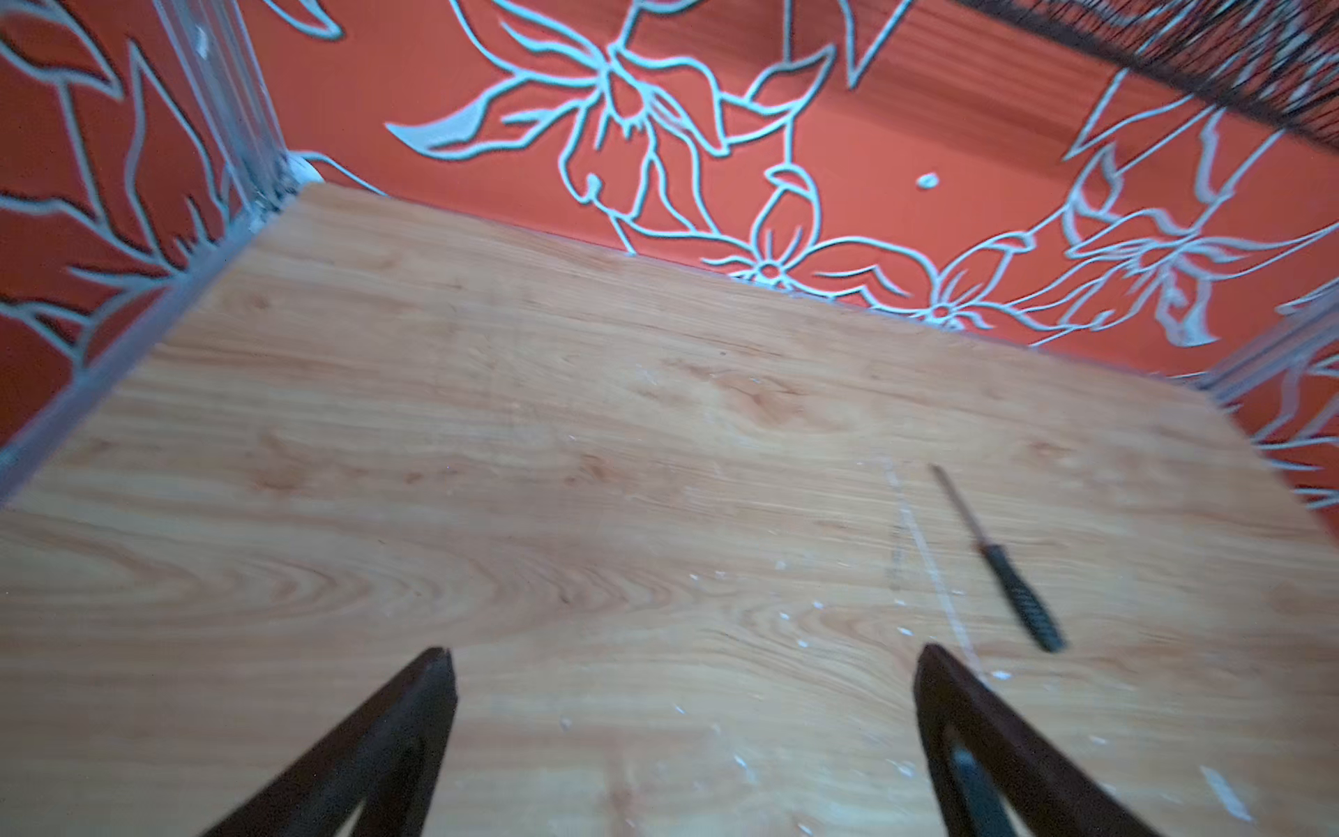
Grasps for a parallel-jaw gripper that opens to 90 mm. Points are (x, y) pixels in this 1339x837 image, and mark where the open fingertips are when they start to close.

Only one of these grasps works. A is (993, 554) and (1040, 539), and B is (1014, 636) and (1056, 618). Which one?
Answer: B

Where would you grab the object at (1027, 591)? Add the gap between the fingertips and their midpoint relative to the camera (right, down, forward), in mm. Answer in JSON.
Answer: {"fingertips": [[990, 609], [1039, 587]], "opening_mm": 60, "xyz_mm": [256, 139, 358]}

